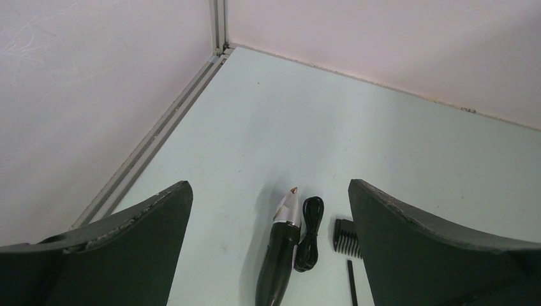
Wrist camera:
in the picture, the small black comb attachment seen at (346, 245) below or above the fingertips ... Below
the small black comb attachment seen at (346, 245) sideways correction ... Right: 10.9 cm
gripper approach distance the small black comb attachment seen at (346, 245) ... 7.1 cm
